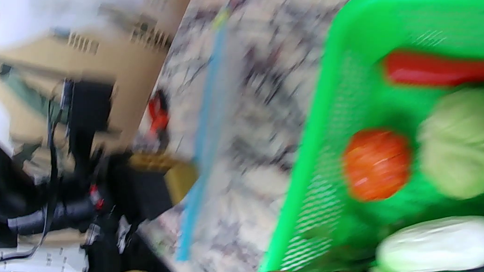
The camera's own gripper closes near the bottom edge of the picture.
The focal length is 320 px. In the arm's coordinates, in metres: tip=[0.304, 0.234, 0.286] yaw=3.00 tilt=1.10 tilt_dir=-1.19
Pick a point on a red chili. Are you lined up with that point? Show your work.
Red chili: pixel (406, 67)
Spot straight below the gripper: (392, 224)
Gap right in the image ≈ 0.046 m
Gap up in the image ≈ 0.158 m
Image right, in the arm's axes = (cos(yaw), sin(yaw)) = (cos(3.00), sin(3.00)) = (-0.990, 0.141)
Image up, in the arm's axes = (-sin(yaw), cos(yaw)) = (-0.141, -0.990)
Move = gap right × image right + gap up × image up = 0.046 × (-0.990, 0.141) + 0.158 × (-0.141, -0.990) = (-0.068, -0.150) m
Goal = tip + move = (0.304, 0.234) + (-0.068, -0.150) = (0.236, 0.084) m
Length of the move = √((-0.068)² + (-0.150)²) = 0.165 m
Lined up (within 0.02 m)? 0.165 ≥ 0.02, so no
